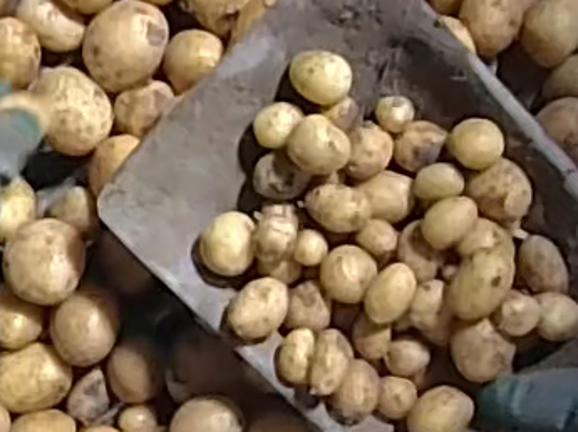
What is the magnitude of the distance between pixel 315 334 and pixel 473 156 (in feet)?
0.396

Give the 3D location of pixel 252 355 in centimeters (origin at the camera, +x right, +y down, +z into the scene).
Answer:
(-1.9, 7.2, 47.9)

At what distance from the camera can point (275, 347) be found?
0.483 meters

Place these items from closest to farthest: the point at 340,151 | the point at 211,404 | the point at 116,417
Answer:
the point at 340,151 → the point at 211,404 → the point at 116,417

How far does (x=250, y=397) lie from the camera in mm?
529

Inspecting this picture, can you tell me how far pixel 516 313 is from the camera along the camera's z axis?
451 millimetres

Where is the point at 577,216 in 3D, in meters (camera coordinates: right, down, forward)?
(0.145, 0.000, 0.466)

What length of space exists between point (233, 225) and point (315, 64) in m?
0.090

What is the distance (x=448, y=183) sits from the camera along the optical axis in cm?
46.7

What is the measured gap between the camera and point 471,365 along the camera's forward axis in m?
0.462

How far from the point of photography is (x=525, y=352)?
19.05 inches

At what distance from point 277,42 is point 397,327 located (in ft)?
0.516

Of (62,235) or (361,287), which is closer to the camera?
(361,287)

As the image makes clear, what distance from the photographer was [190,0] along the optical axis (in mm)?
539

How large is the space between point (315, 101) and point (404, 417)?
6.66 inches

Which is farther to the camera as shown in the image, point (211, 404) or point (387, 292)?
point (211, 404)

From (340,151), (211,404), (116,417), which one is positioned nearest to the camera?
(340,151)

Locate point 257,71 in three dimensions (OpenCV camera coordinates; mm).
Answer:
(-16, -72, 473)

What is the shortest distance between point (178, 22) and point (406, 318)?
0.222 meters

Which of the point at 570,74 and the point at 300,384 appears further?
the point at 570,74

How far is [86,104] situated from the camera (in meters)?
0.531

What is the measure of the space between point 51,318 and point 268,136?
0.177 metres

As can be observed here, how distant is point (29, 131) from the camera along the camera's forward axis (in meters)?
0.447
